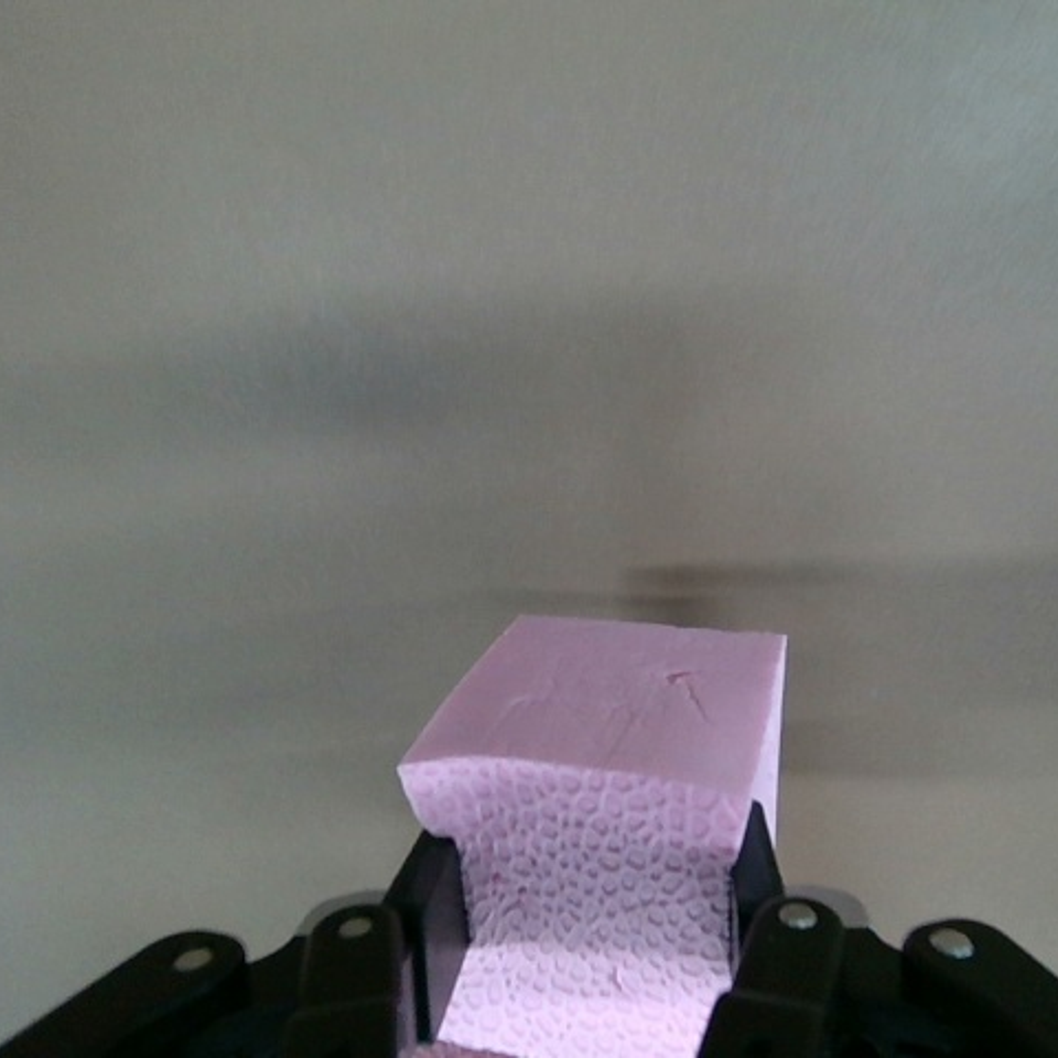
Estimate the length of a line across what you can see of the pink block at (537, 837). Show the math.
Physical size ~ 5.0 cm
Edge pixels: (431, 830), (736, 850)
Size in the image = sqrt((736 - 431)**2 + (850 - 830)**2) = 306 px
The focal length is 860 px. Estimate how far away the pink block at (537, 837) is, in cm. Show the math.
Distance = focal length * physical size / size in the image = 860 * 5.0 / 306 = 14.1 cm
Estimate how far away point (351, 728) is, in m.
0.25
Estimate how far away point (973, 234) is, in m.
0.19
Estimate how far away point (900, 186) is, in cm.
18.4
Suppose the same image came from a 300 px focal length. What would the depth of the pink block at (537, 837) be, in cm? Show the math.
Distance = focal length * physical size / size in the image = 300 * 5.0 / 306 = 4.9 cm
